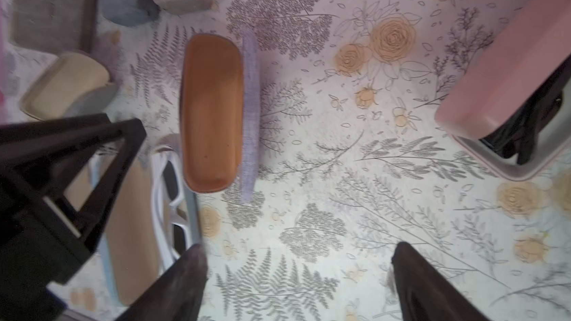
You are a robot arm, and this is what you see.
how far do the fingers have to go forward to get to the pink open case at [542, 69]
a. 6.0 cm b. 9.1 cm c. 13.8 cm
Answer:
a.
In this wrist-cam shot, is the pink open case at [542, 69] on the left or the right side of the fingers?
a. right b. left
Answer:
a.
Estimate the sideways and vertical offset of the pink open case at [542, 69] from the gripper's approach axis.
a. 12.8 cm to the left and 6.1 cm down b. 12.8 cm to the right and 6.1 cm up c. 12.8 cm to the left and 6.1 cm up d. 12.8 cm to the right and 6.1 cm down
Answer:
b.
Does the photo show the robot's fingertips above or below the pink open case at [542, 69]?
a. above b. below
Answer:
b.
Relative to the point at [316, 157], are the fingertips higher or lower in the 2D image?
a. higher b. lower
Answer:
b.
